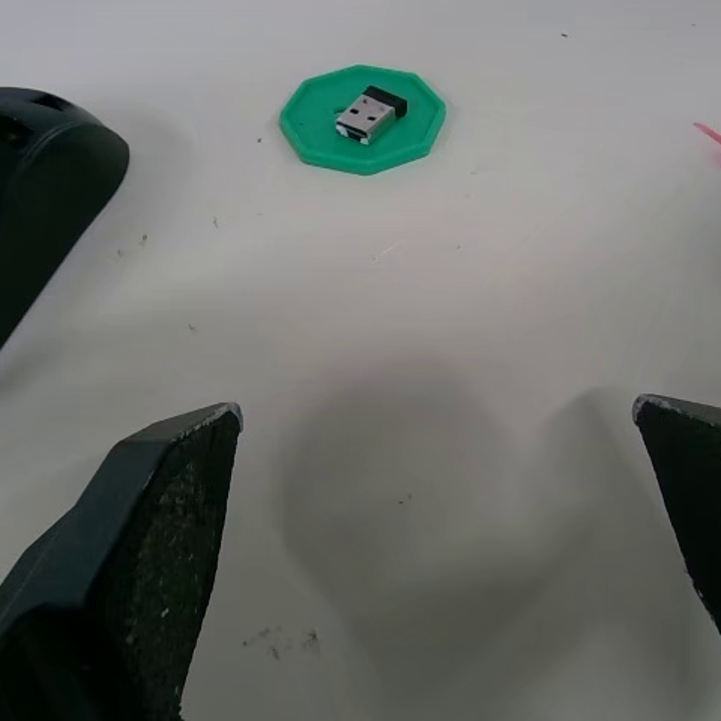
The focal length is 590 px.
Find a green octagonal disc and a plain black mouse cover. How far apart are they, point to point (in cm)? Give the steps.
Green octagonal disc: pixel (308, 119), depth: about 17.7 cm
Plain black mouse cover: pixel (11, 168), depth: about 13.6 cm
Offset across the image: about 7.0 cm
Depth offset = 17.7 - 13.6 = 4.1 cm
Distance = sqrt(offset across the image^2 + depth offset^2) = sqrt(7.0^2 + 4.1^2) = 8.1 cm
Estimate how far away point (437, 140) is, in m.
0.177
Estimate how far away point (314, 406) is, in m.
0.124
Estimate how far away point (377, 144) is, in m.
0.170
